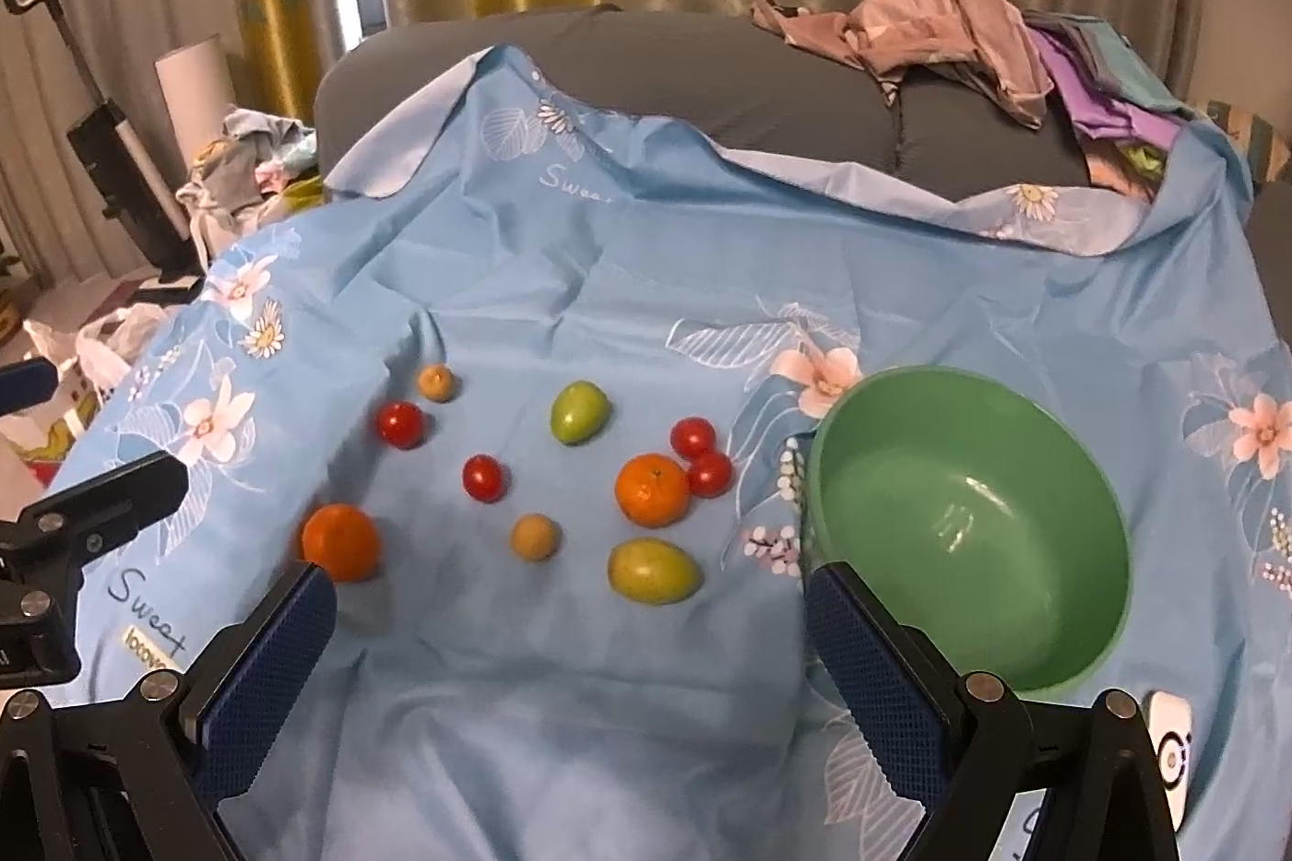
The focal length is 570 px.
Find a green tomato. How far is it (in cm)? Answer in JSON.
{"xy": [581, 407], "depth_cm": 36.1}
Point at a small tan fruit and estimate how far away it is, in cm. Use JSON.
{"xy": [535, 533], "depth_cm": 30.4}
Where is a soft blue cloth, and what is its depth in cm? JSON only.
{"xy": [515, 766], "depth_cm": 22.0}
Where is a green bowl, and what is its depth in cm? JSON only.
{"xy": [986, 528], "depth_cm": 28.8}
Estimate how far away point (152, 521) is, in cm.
11.8
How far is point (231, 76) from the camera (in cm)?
97.5
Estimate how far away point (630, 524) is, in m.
0.327
